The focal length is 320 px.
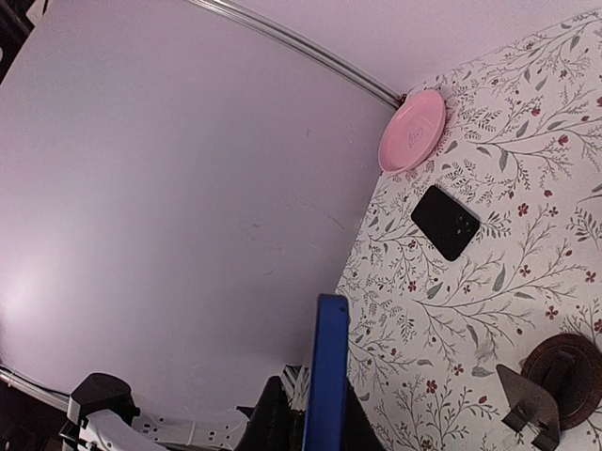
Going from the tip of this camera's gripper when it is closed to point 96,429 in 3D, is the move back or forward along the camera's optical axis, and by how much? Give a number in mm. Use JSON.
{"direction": "forward", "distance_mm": 151}

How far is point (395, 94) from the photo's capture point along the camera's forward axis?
77.1cm

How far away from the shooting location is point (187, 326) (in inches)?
25.87

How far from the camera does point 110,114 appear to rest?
22.89 inches

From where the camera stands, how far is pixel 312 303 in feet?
2.460

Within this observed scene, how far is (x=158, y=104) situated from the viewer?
0.616 meters

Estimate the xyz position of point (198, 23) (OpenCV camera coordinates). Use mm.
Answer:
(-245, -474, 629)

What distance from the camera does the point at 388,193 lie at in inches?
25.41

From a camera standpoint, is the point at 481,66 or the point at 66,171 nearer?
the point at 481,66

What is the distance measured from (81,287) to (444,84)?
0.895m

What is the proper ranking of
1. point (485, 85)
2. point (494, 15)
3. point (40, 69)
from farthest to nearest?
point (40, 69) → point (485, 85) → point (494, 15)

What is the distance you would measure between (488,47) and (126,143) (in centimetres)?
75.0

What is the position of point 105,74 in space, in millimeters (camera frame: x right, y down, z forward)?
(-438, -332, 569)

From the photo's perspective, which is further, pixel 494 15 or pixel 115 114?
pixel 115 114

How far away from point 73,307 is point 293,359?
1.750 ft

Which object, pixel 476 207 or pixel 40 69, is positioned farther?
pixel 40 69

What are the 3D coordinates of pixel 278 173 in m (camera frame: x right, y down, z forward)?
(-0.053, -0.112, 0.712)

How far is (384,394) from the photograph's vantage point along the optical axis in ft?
1.374

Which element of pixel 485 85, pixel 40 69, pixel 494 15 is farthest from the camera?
pixel 40 69

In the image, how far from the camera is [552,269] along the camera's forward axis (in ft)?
0.871

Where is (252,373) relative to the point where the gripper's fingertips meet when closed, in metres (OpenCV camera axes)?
(-0.121, 0.309, 0.616)

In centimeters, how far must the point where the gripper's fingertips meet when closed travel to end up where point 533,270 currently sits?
32.0

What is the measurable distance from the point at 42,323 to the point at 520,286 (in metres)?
0.888

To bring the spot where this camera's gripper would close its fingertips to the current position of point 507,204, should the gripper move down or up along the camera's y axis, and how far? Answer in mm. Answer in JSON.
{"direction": "up", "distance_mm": 77}

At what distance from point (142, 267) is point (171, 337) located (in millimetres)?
171

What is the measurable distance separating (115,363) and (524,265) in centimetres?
79.3

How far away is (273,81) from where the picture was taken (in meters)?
0.697
